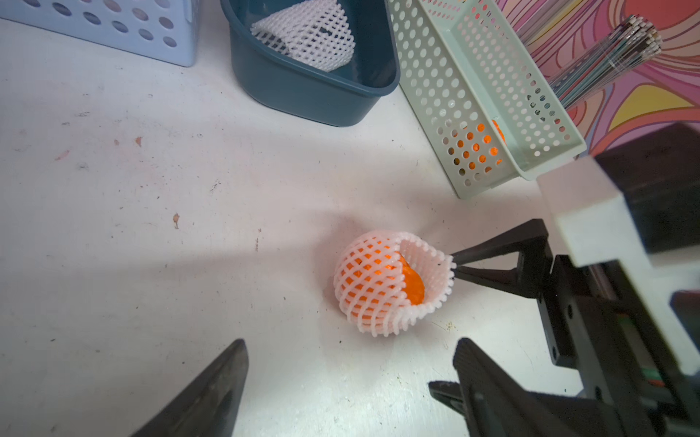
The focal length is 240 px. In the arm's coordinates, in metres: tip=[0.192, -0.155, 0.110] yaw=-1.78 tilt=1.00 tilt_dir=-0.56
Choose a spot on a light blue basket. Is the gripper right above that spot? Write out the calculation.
Light blue basket: at (149, 28)
Going straight down, the gripper lands at: (285, 346)
Gap right in the picture ≈ -0.130 m
Gap up in the picture ≈ 0.197 m
Picture right, in the arm's axes = (cos(yaw), sin(yaw)) = (cos(-1.78), sin(-1.78)) = (-0.208, -0.978)
Picture up, in the arm's axes = (-sin(yaw), cos(yaw)) = (0.978, -0.208)
Move = gap right · picture right + gap up · picture up = -0.130 · (-0.208, -0.978) + 0.197 · (0.978, -0.208) = (0.220, 0.086) m
Target = tip + move = (0.192, -0.155) + (0.220, 0.086) = (0.412, -0.069) m
Length of the move = √(0.220² + 0.086²) = 0.236 m
Lined up (within 0.02 m)? 0.236 ≥ 0.02, so no
